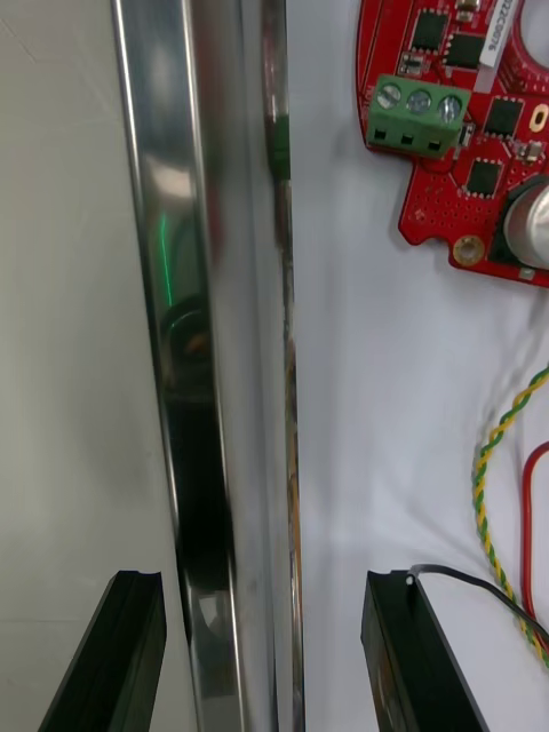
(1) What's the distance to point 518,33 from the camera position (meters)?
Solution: Looks like 0.079 m.
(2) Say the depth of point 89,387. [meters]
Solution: Roughly 0.111 m from the viewpoint.
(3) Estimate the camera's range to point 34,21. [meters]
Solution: Point 34,21 sits about 0.087 m away.
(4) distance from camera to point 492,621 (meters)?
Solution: Close to 0.125 m.
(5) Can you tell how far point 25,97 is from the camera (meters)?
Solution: 0.091 m from the camera.
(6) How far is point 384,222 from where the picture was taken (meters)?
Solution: Its depth is about 0.093 m.
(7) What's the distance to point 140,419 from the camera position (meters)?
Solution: It's 0.113 m away.
